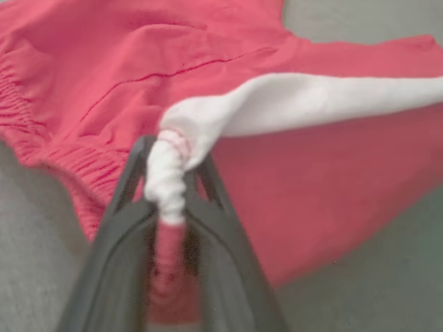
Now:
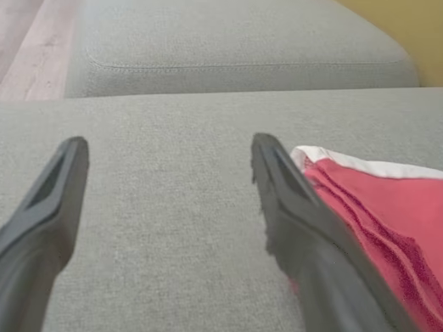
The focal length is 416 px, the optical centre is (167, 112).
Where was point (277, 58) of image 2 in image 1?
out of view
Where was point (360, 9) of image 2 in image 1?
out of view
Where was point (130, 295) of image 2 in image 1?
out of view
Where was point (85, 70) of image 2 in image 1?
out of view
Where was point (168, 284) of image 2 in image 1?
out of view
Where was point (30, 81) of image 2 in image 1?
out of view
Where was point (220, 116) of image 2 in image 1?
out of view
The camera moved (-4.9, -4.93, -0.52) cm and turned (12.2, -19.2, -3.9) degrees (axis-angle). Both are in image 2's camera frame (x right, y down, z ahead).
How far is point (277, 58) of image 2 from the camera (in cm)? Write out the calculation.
Same point in image 1: out of view, so can't triangulate
Depth by eye ≈ 61.8 cm
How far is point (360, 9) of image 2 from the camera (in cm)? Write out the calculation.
Same point in image 1: out of view, so can't triangulate
Depth by eye ≈ 87.1 cm
